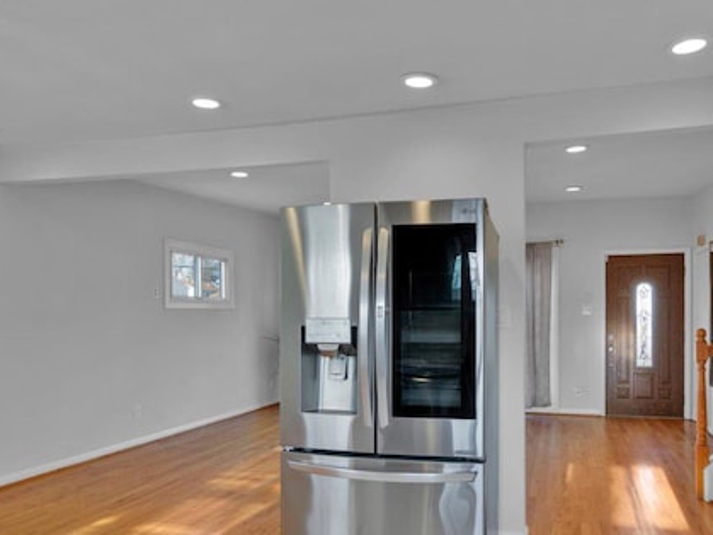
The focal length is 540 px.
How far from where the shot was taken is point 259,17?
2280 millimetres

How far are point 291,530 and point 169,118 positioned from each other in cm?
253

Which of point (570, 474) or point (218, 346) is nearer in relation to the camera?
point (570, 474)

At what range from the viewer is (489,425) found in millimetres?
2339

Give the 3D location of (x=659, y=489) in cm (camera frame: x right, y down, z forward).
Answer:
(223, 164, 365)

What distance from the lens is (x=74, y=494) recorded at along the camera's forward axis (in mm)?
4085

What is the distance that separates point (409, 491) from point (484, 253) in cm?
104

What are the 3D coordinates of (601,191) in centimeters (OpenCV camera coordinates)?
(273, -84, 577)

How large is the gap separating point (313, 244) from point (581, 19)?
143 centimetres

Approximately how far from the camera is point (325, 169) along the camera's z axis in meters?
4.63

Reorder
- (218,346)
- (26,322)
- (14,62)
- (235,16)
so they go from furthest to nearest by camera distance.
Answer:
1. (218,346)
2. (26,322)
3. (14,62)
4. (235,16)

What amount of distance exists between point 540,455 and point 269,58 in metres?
3.94

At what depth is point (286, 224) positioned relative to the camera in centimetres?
249

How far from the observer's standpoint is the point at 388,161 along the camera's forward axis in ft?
10.6

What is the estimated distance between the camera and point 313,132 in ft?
11.4

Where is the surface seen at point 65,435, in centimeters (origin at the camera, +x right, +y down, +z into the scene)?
(-241, 142, 484)

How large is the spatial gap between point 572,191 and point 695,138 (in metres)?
2.00

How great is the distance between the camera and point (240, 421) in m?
6.44

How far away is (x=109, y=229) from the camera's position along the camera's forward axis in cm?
531

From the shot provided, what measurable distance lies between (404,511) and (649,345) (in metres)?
5.08

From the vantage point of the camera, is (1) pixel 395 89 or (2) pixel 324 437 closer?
(2) pixel 324 437

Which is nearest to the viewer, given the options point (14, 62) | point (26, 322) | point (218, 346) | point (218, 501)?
point (14, 62)

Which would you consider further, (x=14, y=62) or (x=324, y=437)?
(x=14, y=62)
